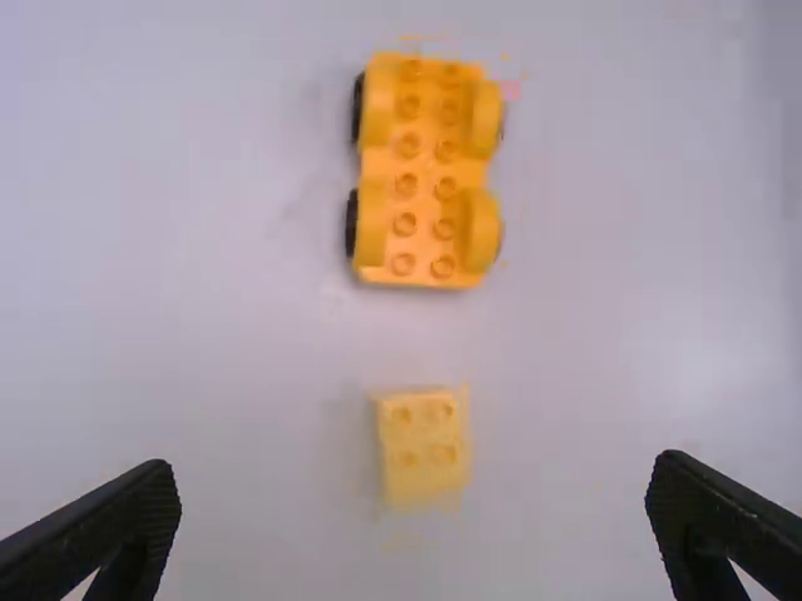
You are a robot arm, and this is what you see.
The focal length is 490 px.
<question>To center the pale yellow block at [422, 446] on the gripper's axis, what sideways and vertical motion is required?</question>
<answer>Right 0.004 m, down 0.057 m.</answer>
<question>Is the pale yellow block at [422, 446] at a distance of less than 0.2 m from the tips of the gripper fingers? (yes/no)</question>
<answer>Yes.</answer>
